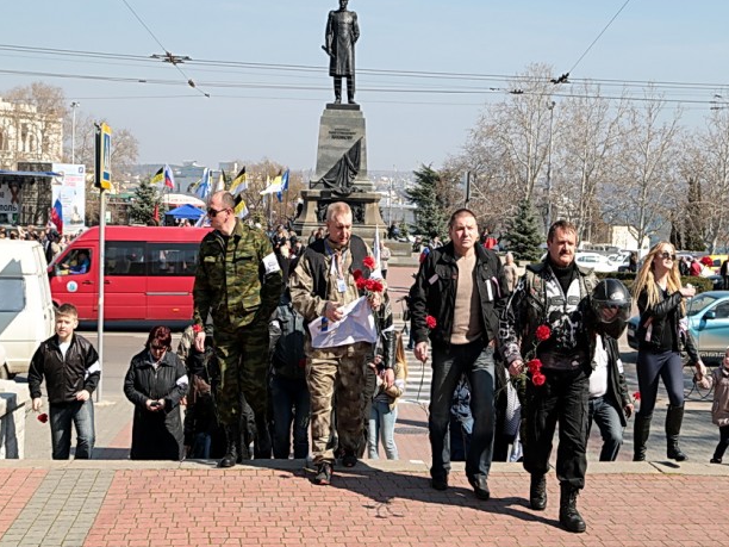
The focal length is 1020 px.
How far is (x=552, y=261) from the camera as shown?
6440 millimetres

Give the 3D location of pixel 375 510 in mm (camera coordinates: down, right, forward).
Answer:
(1512, 72, 6515)

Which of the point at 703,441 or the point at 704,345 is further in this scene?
the point at 704,345

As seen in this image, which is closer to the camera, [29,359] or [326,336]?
[326,336]

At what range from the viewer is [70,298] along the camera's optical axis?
2252 centimetres

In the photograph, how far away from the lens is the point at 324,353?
709 centimetres

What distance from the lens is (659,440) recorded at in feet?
40.8

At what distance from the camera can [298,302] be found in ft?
23.0

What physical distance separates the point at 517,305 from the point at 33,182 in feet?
254

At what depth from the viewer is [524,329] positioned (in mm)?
6467

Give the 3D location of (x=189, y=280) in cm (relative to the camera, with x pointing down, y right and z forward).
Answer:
(16, -390, 2291)

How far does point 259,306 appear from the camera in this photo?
726 centimetres

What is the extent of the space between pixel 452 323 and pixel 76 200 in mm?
47238

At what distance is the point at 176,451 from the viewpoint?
8.49 m

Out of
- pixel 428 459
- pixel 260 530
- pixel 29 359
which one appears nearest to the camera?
pixel 260 530

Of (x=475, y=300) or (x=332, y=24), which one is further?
(x=332, y=24)

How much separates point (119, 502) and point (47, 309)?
31.1 feet

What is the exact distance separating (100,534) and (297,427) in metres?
2.47

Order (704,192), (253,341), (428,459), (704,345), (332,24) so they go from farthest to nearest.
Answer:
(704,192)
(332,24)
(704,345)
(428,459)
(253,341)

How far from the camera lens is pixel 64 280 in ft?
74.0

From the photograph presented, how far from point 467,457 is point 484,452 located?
15cm

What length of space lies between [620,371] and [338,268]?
257 cm

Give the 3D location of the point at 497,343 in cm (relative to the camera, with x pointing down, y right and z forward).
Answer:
(46, 87, 668)
